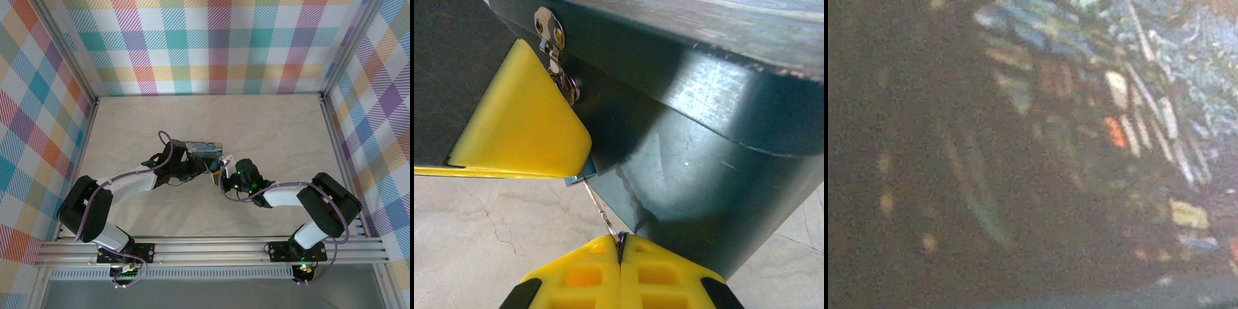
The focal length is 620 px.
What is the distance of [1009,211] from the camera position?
6.1 centimetres

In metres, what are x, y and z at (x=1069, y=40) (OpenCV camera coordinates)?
(0.004, -0.014, 0.078)

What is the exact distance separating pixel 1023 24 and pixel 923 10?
0.014 metres

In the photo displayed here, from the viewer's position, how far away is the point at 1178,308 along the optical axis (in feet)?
0.245

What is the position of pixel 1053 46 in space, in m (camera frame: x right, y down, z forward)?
(0.002, -0.012, 0.075)

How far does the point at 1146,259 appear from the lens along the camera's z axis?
7.3cm

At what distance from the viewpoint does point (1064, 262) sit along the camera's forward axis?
0.063 metres

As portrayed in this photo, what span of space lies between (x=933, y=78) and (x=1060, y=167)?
0.017 meters

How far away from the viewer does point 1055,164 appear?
6.8cm

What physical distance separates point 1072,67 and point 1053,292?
0.028 metres

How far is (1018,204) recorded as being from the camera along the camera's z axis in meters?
0.062

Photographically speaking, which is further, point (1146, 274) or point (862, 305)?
point (1146, 274)

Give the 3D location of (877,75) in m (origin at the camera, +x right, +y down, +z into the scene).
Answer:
(-0.014, -0.007, 0.056)

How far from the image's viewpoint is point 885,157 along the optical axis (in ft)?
0.175

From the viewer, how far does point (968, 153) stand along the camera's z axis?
60mm

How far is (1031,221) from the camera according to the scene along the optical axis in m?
0.062
